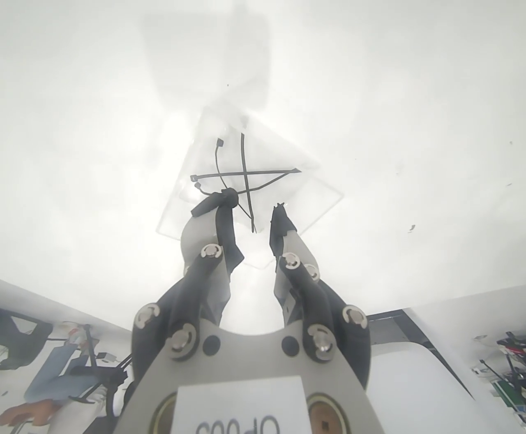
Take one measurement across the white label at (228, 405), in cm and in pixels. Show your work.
Physical size ≈ 3.3 cm
Edge pixels: (176, 405), (306, 405)
Apparent size = 306 − 176 = 130 px
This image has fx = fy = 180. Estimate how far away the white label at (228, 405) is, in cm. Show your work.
Distance from the camera = focal length × physical size / apparent size = 180 × 3.3 / 130 = 4.6 cm
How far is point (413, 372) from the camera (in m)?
0.310
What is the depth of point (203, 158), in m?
0.143
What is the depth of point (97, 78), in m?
0.111
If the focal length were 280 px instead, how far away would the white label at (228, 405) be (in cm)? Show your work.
Distance from the camera = focal length × physical size / apparent size = 280 × 3.3 / 130 = 7.1 cm
